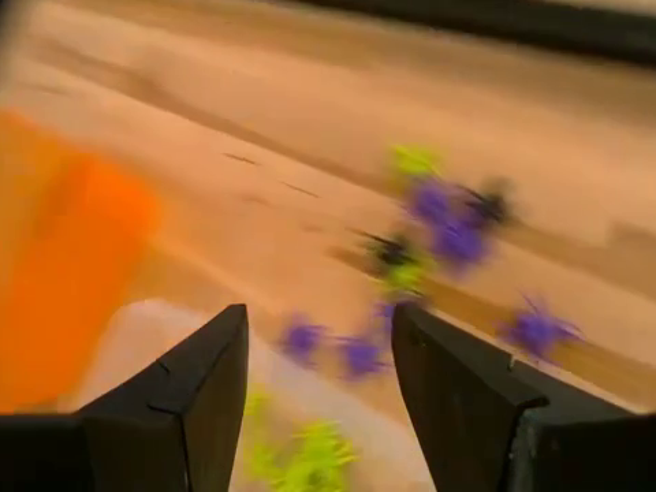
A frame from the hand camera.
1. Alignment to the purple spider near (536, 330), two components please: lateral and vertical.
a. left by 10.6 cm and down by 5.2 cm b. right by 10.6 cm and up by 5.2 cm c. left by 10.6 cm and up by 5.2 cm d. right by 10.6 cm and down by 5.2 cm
d
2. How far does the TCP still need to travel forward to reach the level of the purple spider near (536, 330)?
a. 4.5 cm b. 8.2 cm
b
